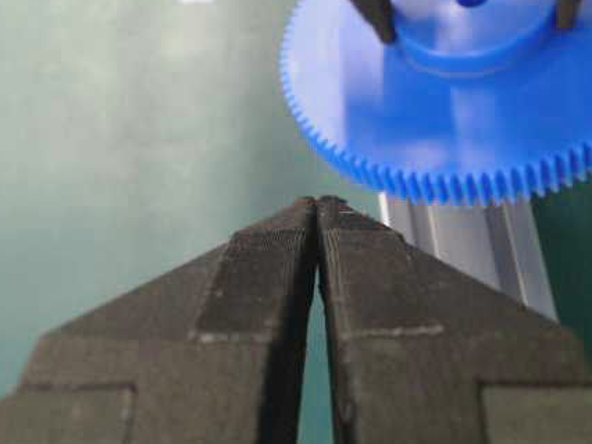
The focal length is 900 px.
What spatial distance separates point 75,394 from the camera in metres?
0.077

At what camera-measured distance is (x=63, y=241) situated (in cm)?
41.1

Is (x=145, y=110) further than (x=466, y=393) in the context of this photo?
Yes

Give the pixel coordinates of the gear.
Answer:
[506, 114]

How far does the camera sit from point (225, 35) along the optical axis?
45.9 cm

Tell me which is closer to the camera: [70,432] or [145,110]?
[70,432]

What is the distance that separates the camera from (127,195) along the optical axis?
1.375ft

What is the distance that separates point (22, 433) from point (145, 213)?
0.343 meters

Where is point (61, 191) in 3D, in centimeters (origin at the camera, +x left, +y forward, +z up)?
(10.9, 42.5, 1.4)

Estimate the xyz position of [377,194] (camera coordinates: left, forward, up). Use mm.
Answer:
(-36, 398, 12)

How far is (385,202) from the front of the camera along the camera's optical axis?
382 mm

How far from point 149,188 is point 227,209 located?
0.039 meters

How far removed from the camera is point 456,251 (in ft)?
1.205

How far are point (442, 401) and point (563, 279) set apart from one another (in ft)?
1.012

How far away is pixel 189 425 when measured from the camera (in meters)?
0.075

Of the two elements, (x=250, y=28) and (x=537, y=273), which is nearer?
(x=537, y=273)

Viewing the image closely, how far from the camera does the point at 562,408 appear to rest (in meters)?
0.075
